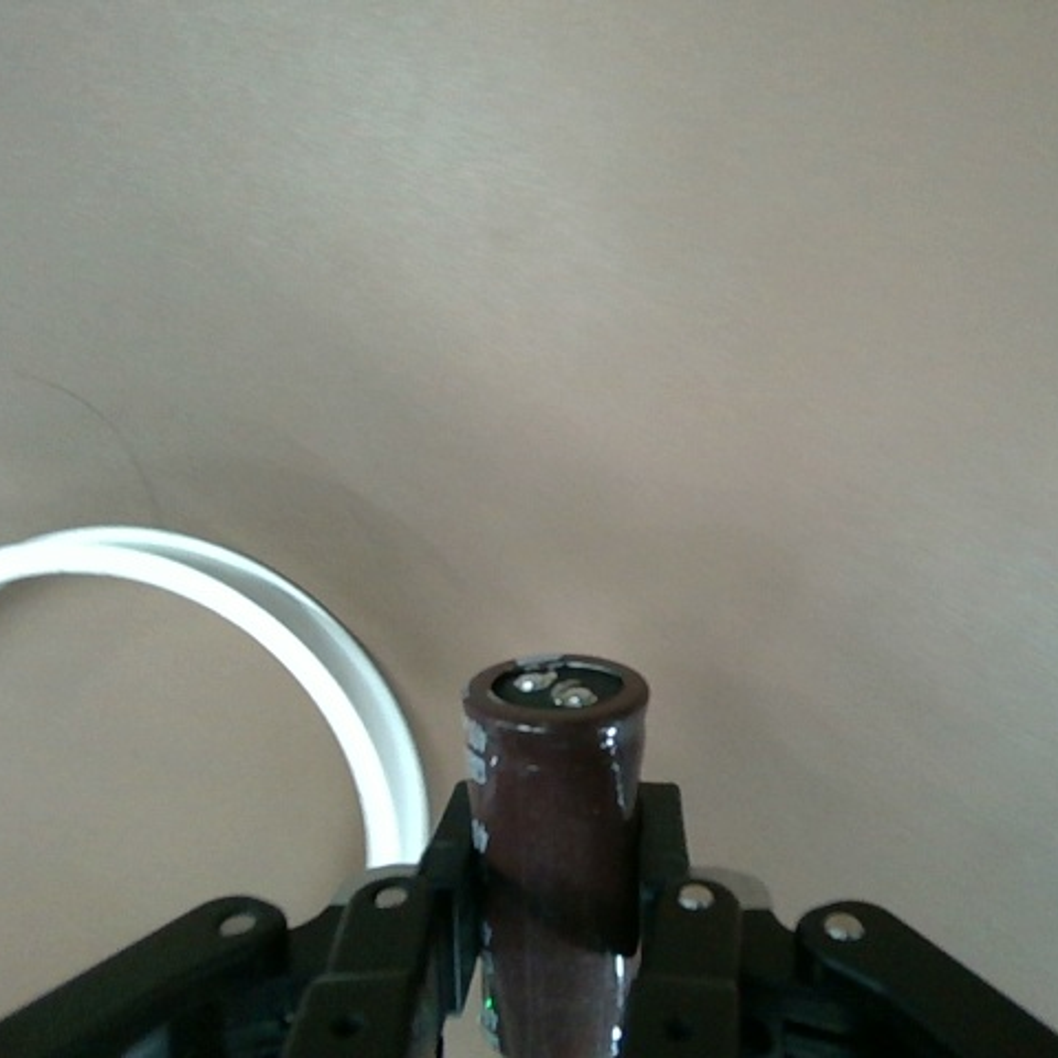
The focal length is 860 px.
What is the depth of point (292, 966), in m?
0.110
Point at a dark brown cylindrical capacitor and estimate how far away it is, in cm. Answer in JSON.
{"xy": [552, 816], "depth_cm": 12.5}
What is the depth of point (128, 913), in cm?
25.9
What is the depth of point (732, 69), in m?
0.203
